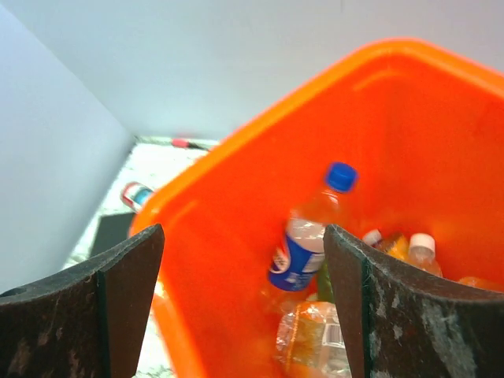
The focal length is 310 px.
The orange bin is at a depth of 29.7 centimetres.
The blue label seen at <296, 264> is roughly 5.0 centimetres across.
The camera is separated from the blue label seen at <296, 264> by 34.5 centimetres.
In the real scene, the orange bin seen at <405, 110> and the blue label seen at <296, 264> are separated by 19.4 centimetres, point to point.
